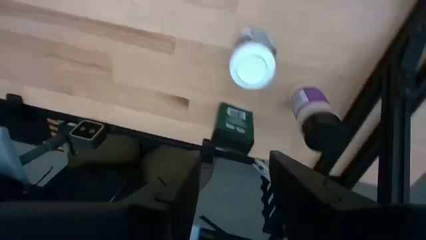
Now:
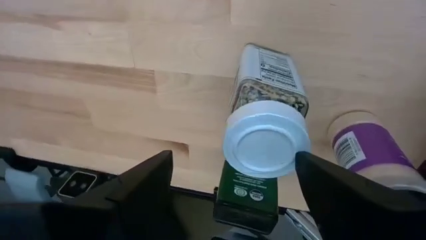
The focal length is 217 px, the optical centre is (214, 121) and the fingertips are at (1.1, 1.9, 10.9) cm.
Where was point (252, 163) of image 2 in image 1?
[244, 76]
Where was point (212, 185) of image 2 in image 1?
[201, 137]
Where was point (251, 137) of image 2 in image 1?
[247, 60]
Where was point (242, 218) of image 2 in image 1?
[230, 141]
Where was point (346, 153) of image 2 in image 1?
[298, 101]
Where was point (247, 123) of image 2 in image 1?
[246, 50]
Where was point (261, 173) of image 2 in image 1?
[248, 84]
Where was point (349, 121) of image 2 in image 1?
[301, 85]
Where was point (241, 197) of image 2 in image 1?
[230, 128]
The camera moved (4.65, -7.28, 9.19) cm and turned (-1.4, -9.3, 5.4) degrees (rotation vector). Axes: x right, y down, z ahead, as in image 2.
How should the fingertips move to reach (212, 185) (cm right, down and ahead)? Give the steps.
In image 1: (201, 137)
Lens distortion: small
Corrected for the turn = (201, 137) rotated by (1.4, 9.3, -5.4) degrees = (238, 131)
Shift in y = 131 − 185 = -54 px
Pixels from centre = 131 − 121 = 10 px
Depth = (focal length × move down − pixels from centre × move ahead) ÷ shift = (217 × (-7.28) − 10 × 9.19) ÷ (-54) = (-1579.76 − 91.9) ÷ (-54) = -1671.66 ÷ (-54) = 31.0 cm
Right of the camera = (x − centre x) × depth ÷ focal length = (212 − 214) × 31.0 ÷ 217 = -0.3 cm
Down from the camera = (y − centre y) × depth ÷ focal length = (185 − 121) × 31.0 ÷ 217 = 9.1 cm
From the fingertips = (right, down, depth) − fingertips = (-0.3, 9.1, 31.0) − (1.1, 1.9, 10.9) = (-1.4, 7.2, 20.1) cm
Is that point where the fingertips would close? no
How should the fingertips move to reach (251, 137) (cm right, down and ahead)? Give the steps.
In image 1: (247, 60)
Lens distortion: small
Corrected for the turn = (247, 60) rotated by (1.4, 9.3, -5.4) degrees = (278, 47)
Shift in y = 47 − 137 = -90 px
Pixels from centre = 47 − 121 = -74 px
Depth = (focal length × move down − pixels from centre × move ahead) ÷ shift = (217 × (-7.28) − (-74) × 9.19) ÷ (-90) = (-1579.76 − (-680.06)) ÷ (-90) = -899.7 ÷ (-90) = 10.0 cm
Right of the camera = (x − centre x) × depth ÷ focal length = (251 − 214) × 10.0 ÷ 217 = 1.7 cm
Down from the camera = (y − centre y) × depth ÷ focal length = (137 − 121) × 10.0 ÷ 217 = 0.7 cm
From the fingertips = (right, down, depth) − fingertips = (1.7, 0.7, 10.0) − (1.1, 1.9, 10.9) = (0.6, -1.2, -0.9) cm
Is that point where the fingertips would close? maybe
